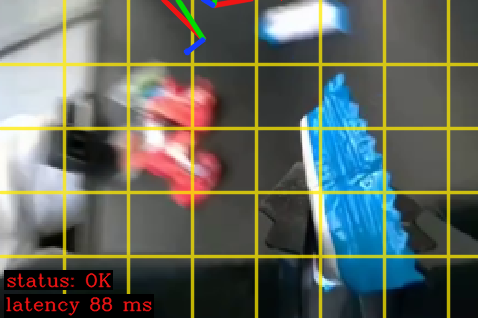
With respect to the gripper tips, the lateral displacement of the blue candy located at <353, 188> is 2 mm right.
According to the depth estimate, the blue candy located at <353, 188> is 74 mm from the camera.
